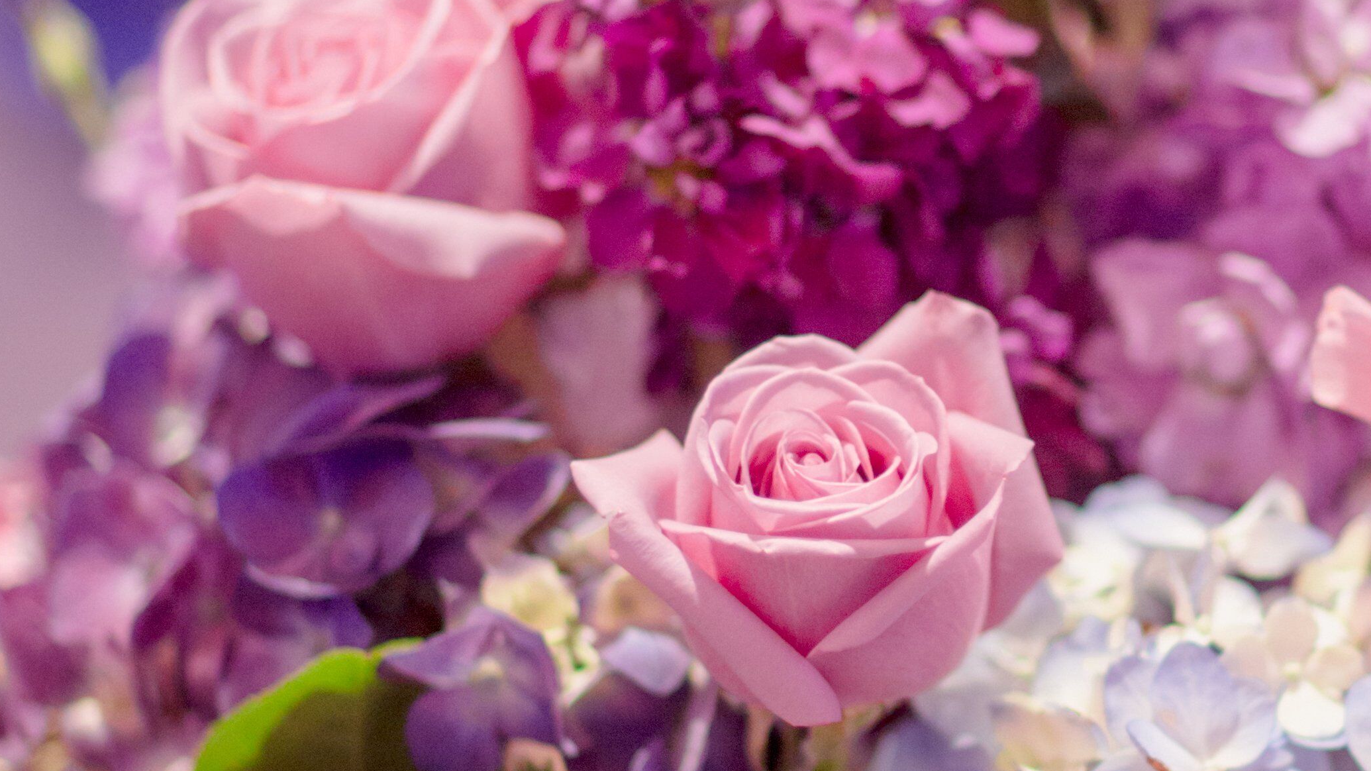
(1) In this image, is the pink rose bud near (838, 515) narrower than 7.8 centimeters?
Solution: Yes.
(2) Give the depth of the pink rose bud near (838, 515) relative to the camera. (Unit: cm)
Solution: 65.0 centimeters from the camera.
